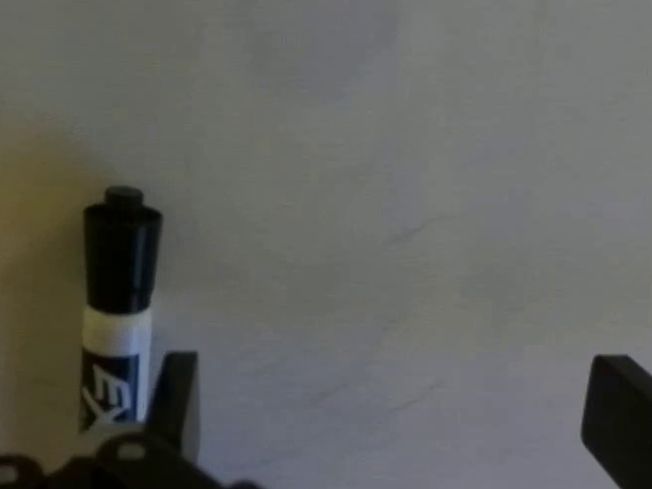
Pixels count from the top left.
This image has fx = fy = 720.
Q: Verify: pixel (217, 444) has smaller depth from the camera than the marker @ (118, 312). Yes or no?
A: no
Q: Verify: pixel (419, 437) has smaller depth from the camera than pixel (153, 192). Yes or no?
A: no
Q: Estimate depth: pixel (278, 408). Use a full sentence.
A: Relative to the camera, pixel (278, 408) sits at a depth of 200 millimeters.
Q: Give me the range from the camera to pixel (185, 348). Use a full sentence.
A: Pixel (185, 348) has a depth from the camera of 189 millimeters.
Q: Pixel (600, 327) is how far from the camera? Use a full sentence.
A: From the look of it, pixel (600, 327) is 211 millimeters from the camera.
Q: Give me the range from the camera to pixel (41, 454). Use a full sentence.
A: In camera coordinates, pixel (41, 454) has a depth of 192 millimeters.
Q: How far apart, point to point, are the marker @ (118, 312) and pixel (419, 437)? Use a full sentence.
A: Measured in 3D, the distance from the marker @ (118, 312) to pixel (419, 437) is 97 millimeters.
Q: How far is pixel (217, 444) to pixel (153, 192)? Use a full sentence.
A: Pixel (217, 444) and pixel (153, 192) are 75 millimeters apart.
